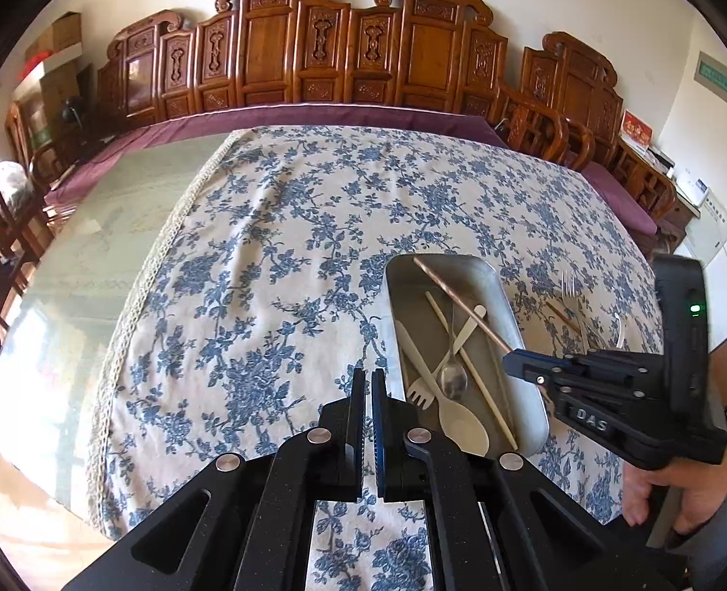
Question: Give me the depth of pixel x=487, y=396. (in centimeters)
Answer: Estimated at 25.2 cm.

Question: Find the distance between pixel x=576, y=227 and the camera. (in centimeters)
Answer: Pixel x=576, y=227 sits about 46.7 cm away.

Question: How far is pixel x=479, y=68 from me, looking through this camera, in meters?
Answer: Somewhere near 0.939 m.

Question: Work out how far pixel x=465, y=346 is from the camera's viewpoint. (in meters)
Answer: 0.290 m, roughly.

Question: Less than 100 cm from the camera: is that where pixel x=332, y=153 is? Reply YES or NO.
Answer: YES.

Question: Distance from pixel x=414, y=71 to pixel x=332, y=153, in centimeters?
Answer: Roughly 86.9 cm.

